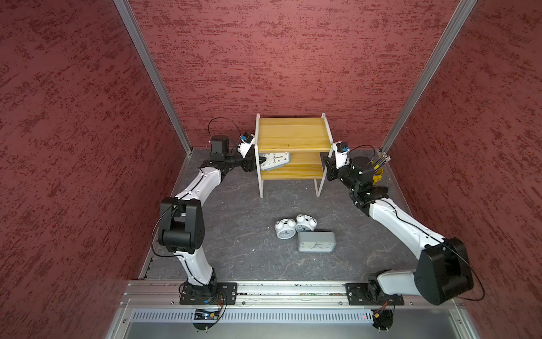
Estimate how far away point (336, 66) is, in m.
0.881
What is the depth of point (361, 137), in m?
1.207
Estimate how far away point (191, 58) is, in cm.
86.2
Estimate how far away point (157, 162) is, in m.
0.954
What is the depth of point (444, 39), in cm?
79.0
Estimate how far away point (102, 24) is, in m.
0.655
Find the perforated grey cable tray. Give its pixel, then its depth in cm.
(362, 315), 72.0 cm
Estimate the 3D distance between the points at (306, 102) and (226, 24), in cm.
47.2
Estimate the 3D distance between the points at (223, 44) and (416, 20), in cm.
73.9
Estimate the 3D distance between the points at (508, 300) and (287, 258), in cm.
67.9
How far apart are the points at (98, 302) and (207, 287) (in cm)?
34.8
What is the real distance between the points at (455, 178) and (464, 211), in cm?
12.4
